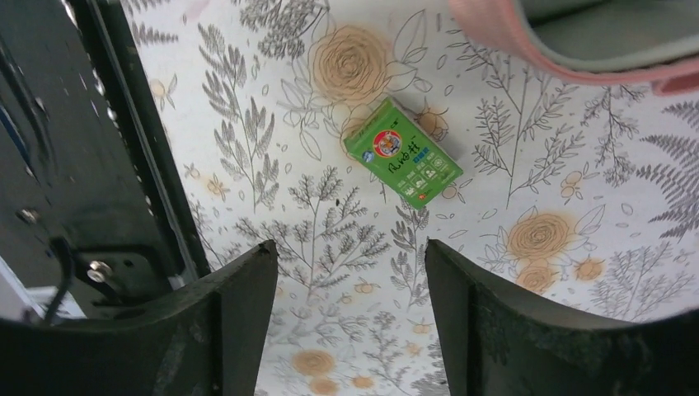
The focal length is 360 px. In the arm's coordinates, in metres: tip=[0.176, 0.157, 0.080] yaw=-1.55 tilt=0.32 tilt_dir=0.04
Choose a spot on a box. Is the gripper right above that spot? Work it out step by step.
Box: at (389, 144)
Where the gripper would land: (352, 164)
Gap right in the image ≈ 0.019 m
Gap up in the image ≈ 0.020 m
Image right, in the arm's axes = (cos(yaw), sin(yaw)) = (cos(-1.55), sin(-1.55)) = (0.021, -1.000)
Image up, in the arm's axes = (-sin(yaw), cos(yaw)) = (1.000, 0.021)
Move = gap right × image right + gap up × image up = 0.019 × (0.021, -1.000) + 0.020 × (1.000, 0.021) = (0.020, -0.019) m
Goal = tip + move = (0.176, 0.157) + (0.020, -0.019) = (0.196, 0.138) m
Length of the move = √(0.020² + (-0.019)²) = 0.028 m
Lined up (within 0.02 m)? 0.028 ≥ 0.02, so no
